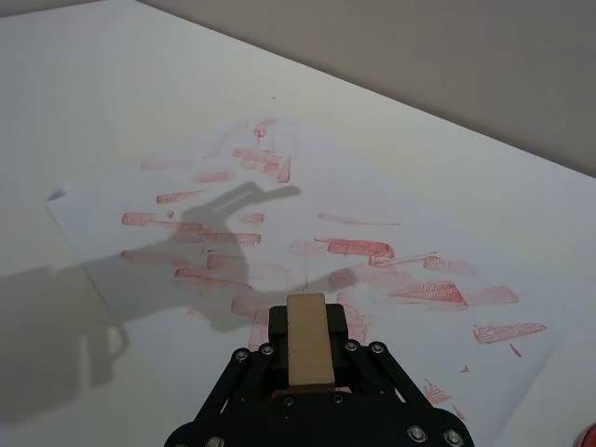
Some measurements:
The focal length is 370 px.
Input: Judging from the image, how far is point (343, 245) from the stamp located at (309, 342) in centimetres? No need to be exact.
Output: My estimate is 10 cm.
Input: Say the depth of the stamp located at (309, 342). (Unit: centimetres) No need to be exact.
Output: That's 14 cm.
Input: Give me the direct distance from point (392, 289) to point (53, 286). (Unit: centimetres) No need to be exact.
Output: They're about 20 cm apart.
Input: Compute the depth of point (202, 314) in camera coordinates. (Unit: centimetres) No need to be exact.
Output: Looks like 20 cm.
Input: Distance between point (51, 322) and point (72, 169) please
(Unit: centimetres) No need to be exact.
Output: That's roughly 14 cm.
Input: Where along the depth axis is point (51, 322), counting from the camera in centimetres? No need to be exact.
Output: 19 cm.
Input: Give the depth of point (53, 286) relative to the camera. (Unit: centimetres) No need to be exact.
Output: Depth: 21 cm.
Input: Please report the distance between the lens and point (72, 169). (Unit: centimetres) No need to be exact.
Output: It's 29 cm away.
